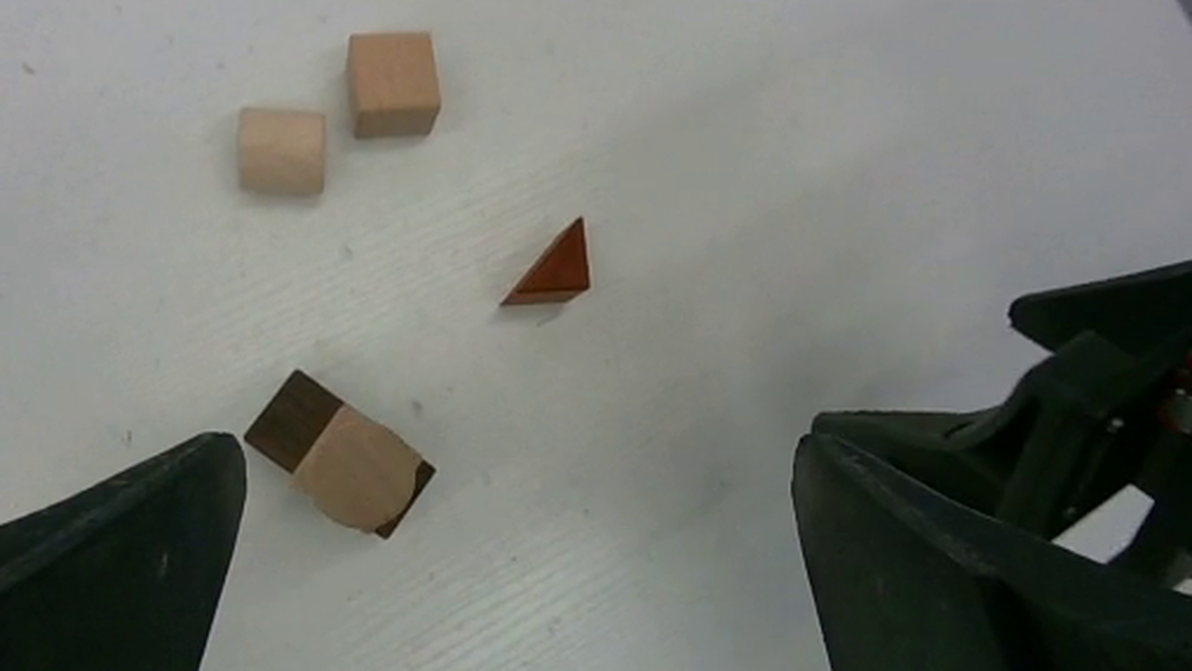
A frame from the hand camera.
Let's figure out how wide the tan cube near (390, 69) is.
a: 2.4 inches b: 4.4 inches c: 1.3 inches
c

